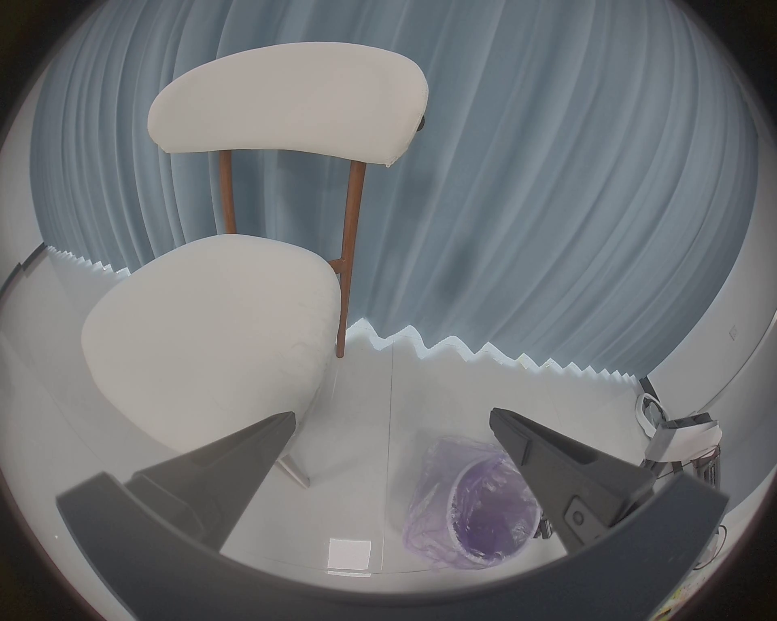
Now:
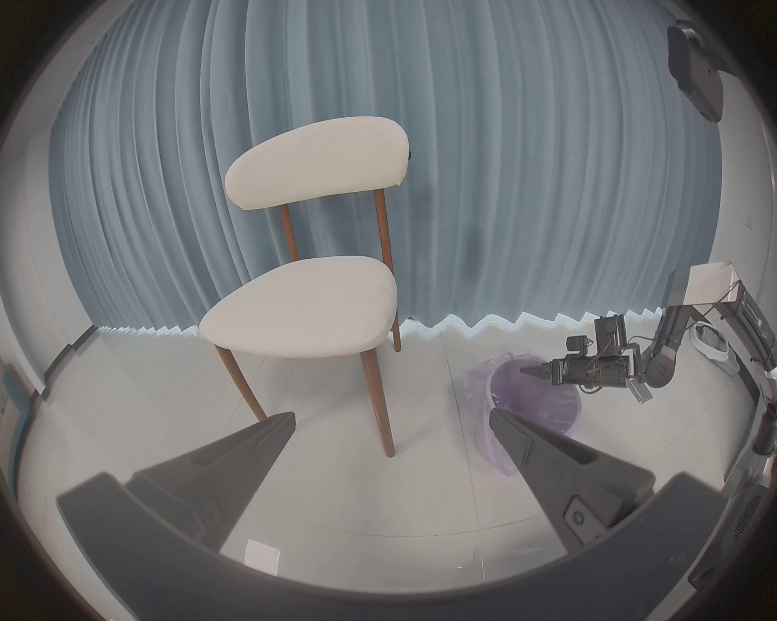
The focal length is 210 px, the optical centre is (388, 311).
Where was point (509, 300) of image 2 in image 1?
[478, 329]
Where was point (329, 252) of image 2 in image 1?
[277, 224]
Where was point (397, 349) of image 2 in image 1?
[339, 356]
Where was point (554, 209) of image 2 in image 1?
[565, 252]
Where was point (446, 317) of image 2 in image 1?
[404, 328]
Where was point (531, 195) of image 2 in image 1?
[549, 229]
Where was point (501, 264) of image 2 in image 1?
[483, 291]
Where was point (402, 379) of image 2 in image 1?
[335, 395]
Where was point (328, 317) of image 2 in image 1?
[210, 392]
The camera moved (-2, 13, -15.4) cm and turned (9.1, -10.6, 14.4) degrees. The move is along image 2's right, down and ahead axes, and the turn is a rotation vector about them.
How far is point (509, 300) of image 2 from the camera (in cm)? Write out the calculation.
In image 1: (478, 329)
Lens distortion: too large to triangulate
Estimated depth ≈ 85.8 cm
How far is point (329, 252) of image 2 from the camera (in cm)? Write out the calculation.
In image 1: (277, 224)
Lens distortion: too large to triangulate
Estimated depth ≈ 72.0 cm
